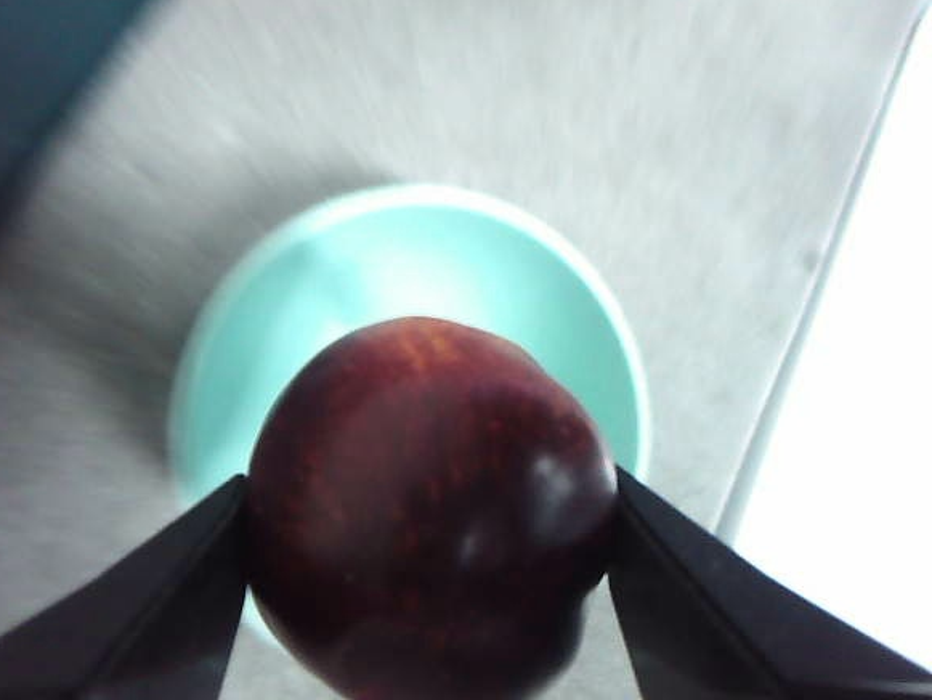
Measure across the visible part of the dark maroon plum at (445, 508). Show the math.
Physical span ≈ 5.4 cm
Edge pixels: (249, 508), (613, 508)
Span in pixels = 613 - 249 = 364 px
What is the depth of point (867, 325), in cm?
28.9
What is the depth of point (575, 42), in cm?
27.1
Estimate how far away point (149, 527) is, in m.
0.213
